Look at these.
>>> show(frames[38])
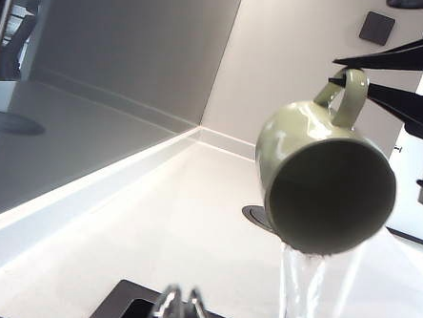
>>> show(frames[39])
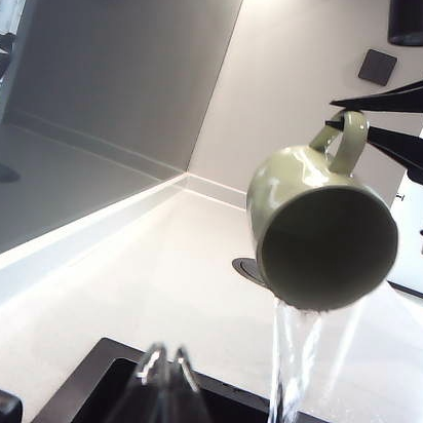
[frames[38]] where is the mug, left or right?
Right.
